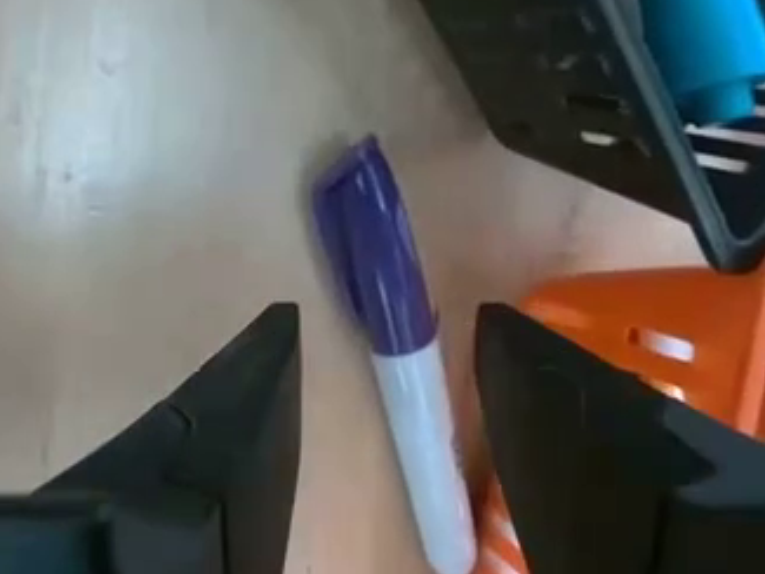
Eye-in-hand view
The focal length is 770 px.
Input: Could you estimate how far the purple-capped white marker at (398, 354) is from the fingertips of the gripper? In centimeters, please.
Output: 2.6
